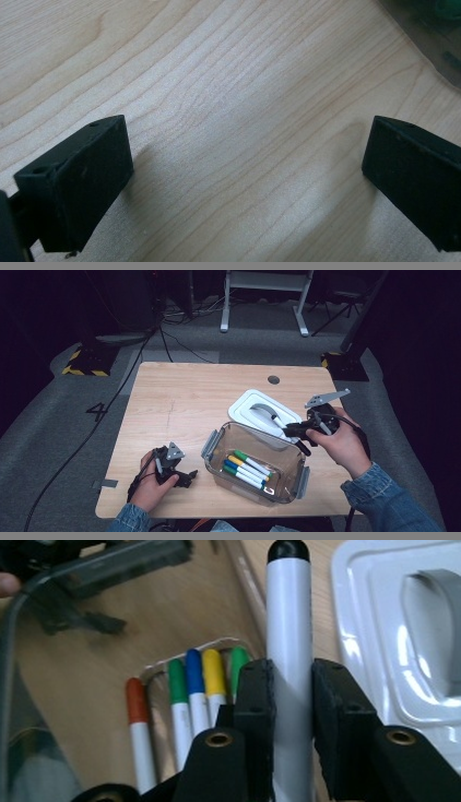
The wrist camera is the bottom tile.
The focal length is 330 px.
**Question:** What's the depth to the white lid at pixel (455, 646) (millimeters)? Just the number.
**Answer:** 229

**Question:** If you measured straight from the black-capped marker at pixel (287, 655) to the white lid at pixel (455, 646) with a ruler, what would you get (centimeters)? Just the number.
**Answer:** 20.2

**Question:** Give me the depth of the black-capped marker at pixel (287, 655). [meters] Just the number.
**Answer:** 0.098

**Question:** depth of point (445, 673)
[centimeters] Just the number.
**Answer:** 24.5

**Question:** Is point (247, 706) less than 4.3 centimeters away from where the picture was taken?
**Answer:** nope

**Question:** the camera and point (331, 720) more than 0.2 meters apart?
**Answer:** nope

